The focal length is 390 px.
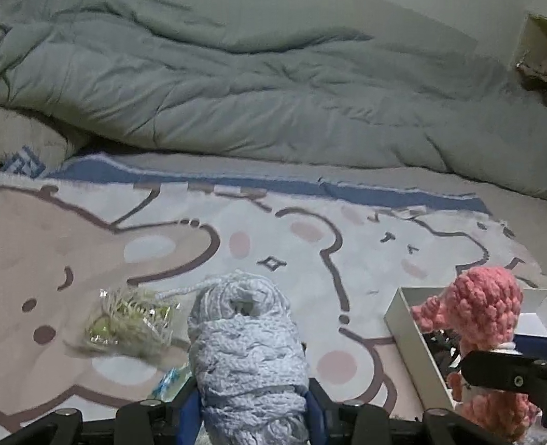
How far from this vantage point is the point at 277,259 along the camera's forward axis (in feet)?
1.62

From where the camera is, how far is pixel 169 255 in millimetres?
462

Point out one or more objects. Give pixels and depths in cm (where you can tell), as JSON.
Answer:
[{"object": "pale blue-grey yarn ball", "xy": [247, 354], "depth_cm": 12.7}, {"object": "doll", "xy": [488, 312], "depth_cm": 18.3}, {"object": "grey duvet", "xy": [254, 89], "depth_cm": 81.0}, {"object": "white box", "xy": [405, 328]}]

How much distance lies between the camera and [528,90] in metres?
1.38

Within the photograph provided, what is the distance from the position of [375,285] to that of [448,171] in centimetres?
59.1

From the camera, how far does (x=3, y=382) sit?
270 millimetres

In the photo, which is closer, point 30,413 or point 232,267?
point 30,413

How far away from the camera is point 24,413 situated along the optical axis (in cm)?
25.3

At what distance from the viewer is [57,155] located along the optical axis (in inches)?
23.74

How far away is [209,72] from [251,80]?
0.313ft

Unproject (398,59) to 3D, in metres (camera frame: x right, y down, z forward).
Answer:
(0.377, -0.510, 1.069)

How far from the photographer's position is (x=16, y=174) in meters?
0.51

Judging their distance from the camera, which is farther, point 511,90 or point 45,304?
point 511,90

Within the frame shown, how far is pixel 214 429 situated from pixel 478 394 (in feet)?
0.49

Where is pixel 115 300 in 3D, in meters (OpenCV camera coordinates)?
(-0.156, 0.073, 0.354)

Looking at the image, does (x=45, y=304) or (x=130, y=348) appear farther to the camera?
(x=45, y=304)

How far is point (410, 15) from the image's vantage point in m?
1.20

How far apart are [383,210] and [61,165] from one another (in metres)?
0.56
